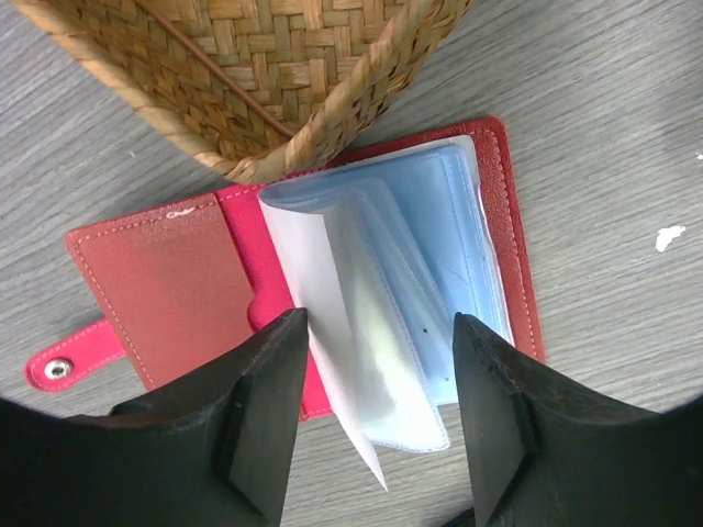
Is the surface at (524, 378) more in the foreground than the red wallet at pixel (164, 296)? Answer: Yes.
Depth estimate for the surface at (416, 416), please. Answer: It's about 14.9cm away.
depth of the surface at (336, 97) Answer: That's 9.8cm.
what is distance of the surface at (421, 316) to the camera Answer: The surface at (421, 316) sits about 15.3cm away.
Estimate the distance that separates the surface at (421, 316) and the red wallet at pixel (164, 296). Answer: I'd say 9.7cm.
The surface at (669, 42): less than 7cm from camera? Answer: No.
